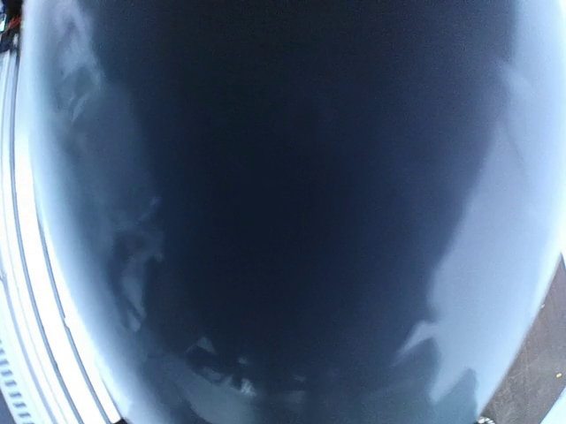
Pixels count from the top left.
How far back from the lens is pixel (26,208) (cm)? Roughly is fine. 22 cm
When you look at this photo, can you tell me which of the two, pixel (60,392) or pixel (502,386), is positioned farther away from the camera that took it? pixel (502,386)
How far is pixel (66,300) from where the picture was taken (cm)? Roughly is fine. 22 cm
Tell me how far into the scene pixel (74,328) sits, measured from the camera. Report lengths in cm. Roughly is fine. 21 cm
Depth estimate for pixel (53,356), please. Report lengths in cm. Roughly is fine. 20 cm
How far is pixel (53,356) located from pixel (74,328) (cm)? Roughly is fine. 4 cm
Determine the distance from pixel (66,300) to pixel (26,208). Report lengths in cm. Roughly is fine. 10 cm
